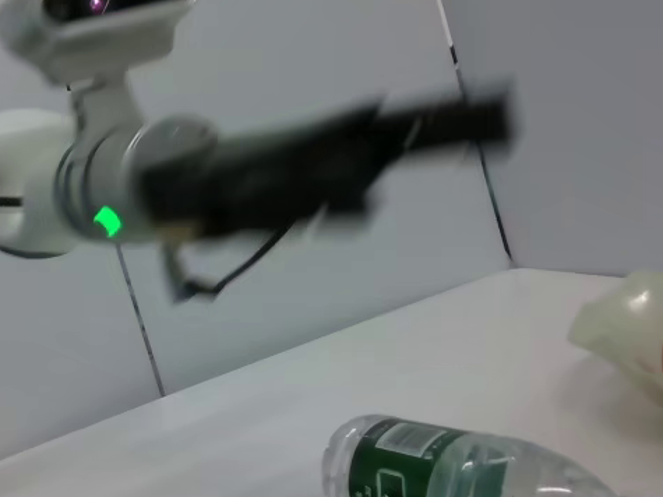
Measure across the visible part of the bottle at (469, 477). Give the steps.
True span ≈ 12.9 cm
Edges: (323, 477), (595, 477)
Apparent span = 595 − 323 = 272 px
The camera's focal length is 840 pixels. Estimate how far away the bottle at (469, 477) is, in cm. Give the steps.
Depth = focal length × true span ÷ apparent span = 840 × 12.9 ÷ 272 = 39.8 cm
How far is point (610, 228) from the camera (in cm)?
77.1
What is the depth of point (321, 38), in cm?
87.3
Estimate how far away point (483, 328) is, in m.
0.75
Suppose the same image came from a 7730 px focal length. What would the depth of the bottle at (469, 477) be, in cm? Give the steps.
Depth = focal length × true span ÷ apparent span = 7730 × 12.9 ÷ 272 = 366.6 cm
